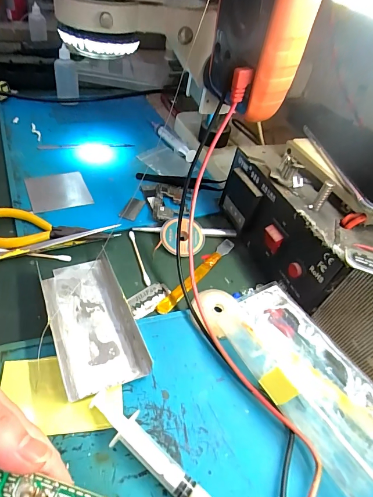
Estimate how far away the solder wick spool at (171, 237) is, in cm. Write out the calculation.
Edges: (159, 237), (205, 237)
Real size across the line of sight ≈ 4.7 cm
Apparent size = 205 - 159 = 46 px
Focal length ≈ 320 px
Distance from the camera = focal length × real size / apparent size = 320 × 4.7 / 46 = 32.7 cm
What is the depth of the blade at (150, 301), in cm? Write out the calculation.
Edges: (131, 311), (167, 288)
Real size across the line of sight ≈ 3.9 cm
Apparent size = √((167 - 131)² + (311 - 288)²) = 43 px
Distance from the camera = focal length × real size / apparent size = 320 × 3.9 / 43 = 29.0 cm
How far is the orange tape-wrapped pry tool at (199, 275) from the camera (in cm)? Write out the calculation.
Edges: (230, 240), (158, 313)
Real size across the line of sight ≈ 9.9 cm
Apparent size = √((230 - 158)² + (313 - 240)²) = 103 px
Distance from the camera = focal length × real size / apparent size = 320 × 9.9 / 103 = 30.8 cm
